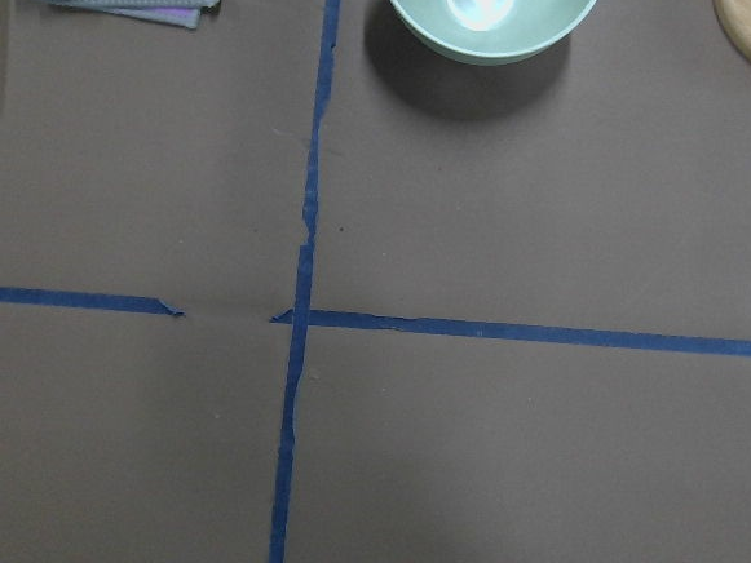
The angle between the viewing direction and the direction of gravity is 4°.
